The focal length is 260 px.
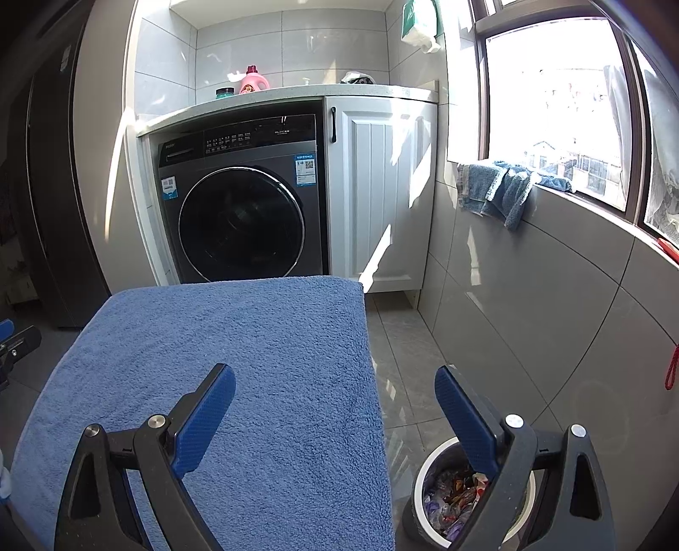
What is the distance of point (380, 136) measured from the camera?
76.8cm

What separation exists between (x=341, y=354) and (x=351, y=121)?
0.770 meters

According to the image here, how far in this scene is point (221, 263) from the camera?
923 mm

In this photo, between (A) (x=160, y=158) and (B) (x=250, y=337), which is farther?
(A) (x=160, y=158)

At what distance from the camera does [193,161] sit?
71.5 cm

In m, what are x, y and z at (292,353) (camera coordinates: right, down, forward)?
(-0.057, 0.078, 0.343)

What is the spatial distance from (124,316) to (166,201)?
577mm

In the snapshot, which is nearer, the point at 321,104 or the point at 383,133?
the point at 321,104

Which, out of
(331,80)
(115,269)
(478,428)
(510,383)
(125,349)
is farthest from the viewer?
(331,80)

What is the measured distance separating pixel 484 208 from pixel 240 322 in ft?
1.950

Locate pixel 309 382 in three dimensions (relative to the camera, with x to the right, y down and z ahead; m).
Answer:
(-0.031, 0.105, 0.302)

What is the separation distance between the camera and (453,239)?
2.662 feet

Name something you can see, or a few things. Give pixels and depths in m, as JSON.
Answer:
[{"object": "bin", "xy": [418, 479], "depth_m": 0.347}, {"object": "trash", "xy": [452, 496], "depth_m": 0.418}]

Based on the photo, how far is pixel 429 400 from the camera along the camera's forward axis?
0.786 m

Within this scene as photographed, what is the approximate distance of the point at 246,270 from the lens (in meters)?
0.946

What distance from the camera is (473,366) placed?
0.726 m

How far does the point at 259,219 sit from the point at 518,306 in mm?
824

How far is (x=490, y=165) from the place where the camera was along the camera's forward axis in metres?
0.550
